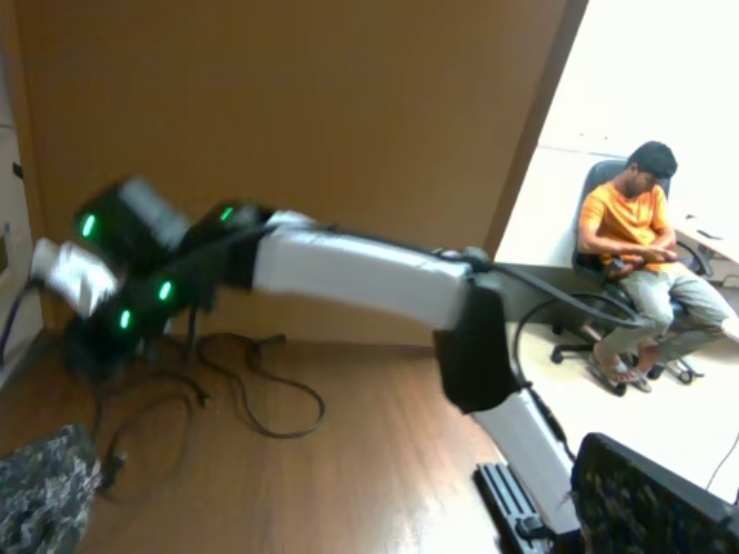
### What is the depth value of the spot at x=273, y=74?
It's about 0.780 m away.

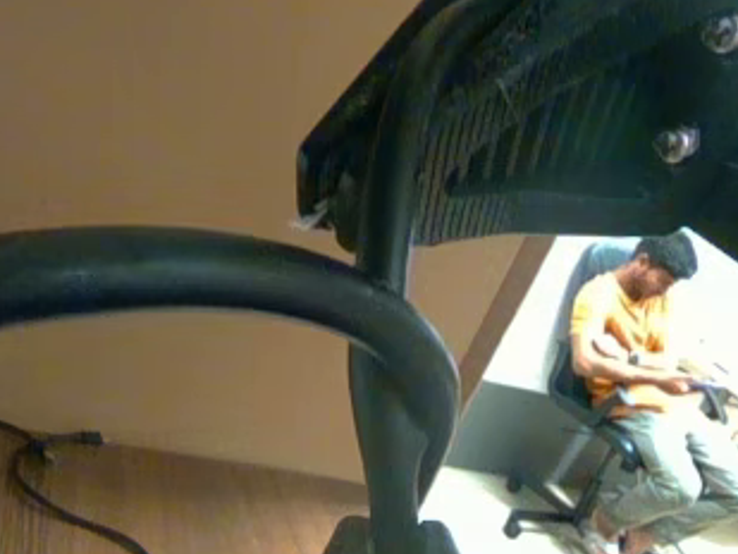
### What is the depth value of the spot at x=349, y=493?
It's about 0.919 m away.

